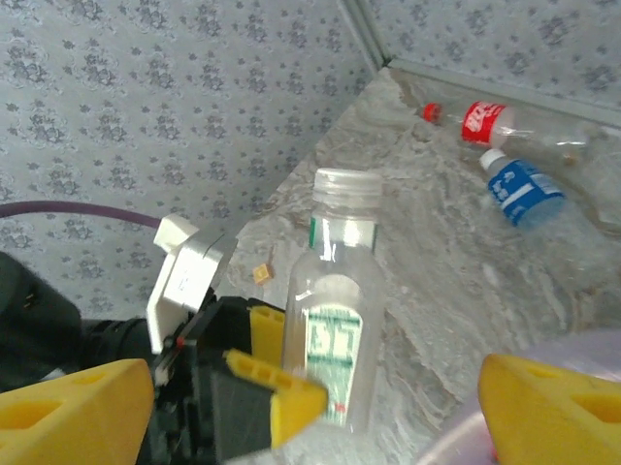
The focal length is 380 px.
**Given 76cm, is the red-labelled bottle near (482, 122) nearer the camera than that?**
Yes.

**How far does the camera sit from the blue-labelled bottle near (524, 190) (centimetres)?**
45.1cm.

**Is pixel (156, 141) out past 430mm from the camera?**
Yes.

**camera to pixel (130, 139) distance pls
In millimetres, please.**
625mm.

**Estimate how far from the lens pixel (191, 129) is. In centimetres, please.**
67.6cm.

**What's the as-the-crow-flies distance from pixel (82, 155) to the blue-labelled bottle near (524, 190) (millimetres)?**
639mm.

